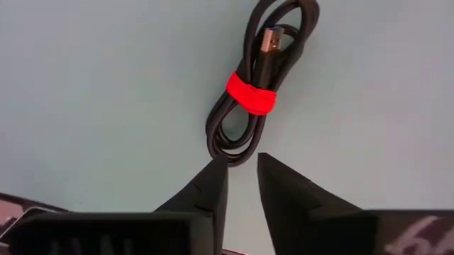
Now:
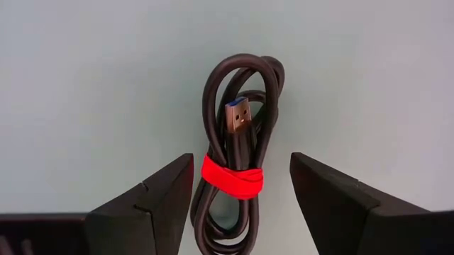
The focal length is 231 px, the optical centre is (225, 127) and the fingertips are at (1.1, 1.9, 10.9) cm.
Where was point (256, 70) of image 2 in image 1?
[299, 3]
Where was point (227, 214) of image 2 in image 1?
[235, 130]
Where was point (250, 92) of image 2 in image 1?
[286, 26]
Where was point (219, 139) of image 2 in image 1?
[251, 56]
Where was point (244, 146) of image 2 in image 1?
[269, 69]
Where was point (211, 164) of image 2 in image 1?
[236, 79]
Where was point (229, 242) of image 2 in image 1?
[231, 152]
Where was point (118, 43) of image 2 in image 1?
out of view
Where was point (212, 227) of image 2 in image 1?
[221, 137]
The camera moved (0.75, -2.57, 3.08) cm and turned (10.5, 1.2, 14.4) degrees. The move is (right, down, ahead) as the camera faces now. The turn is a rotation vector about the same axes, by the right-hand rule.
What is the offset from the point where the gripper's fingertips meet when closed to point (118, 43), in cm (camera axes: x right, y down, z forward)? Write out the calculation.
Same point in image 1: out of view, so can't triangulate
Depth: about 11.9 cm
Right of the camera = (x - centre x) * depth / focal length = (118 - 225) * 11.9 / 231 = -5.5 cm
Down from the camera = (y - centre y) * depth / focal length = (43 - 127) * 11.9 / 231 = -4.3 cm
Offset = (right, down, depth) - fingertips = (-5.5, -4.3, 11.9) - (1.1, 1.9, 10.9) = (-6.6, -6.2, 1.0) cm
Would closing now pinch that exact spot? no
